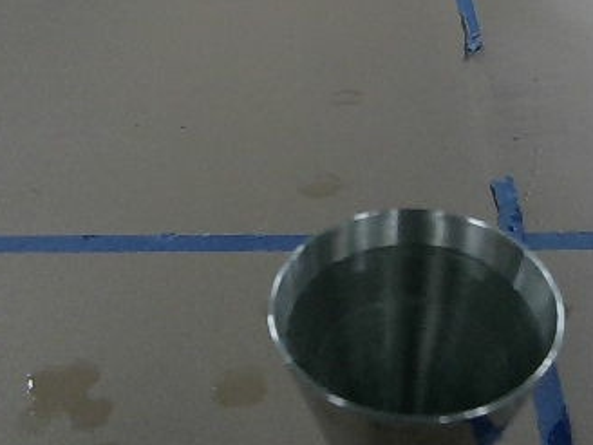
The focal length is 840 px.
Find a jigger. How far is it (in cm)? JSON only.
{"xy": [416, 322], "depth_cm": 15.7}
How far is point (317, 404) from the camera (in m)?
0.126
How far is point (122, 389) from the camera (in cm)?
26.7
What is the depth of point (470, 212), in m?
0.341
